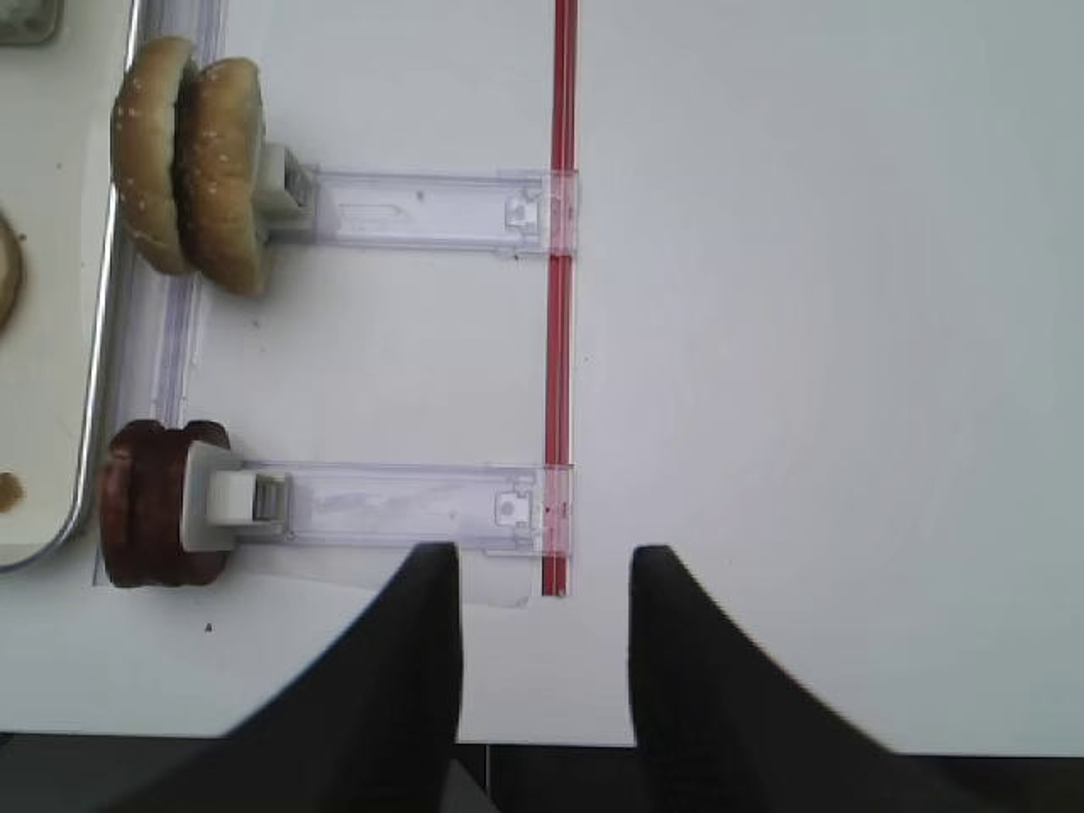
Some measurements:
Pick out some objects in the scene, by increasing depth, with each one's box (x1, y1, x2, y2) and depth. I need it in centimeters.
brown round food: [112, 37, 198, 274]; 27.4 cm
brown round food: [180, 58, 266, 296]; 28.9 cm
brown round food: [98, 420, 229, 588]; 28.9 cm
brown round food: [0, 473, 24, 513]; 34.1 cm
clear plastic rail: [181, 444, 572, 556]; 34.8 cm
brown round food: [0, 215, 24, 327]; 35.1 cm
red strip: [542, 0, 578, 596]; 36.4 cm
clear plastic rail: [257, 144, 578, 256]; 37.2 cm
white metal tray: [0, 0, 137, 571]; 37.2 cm

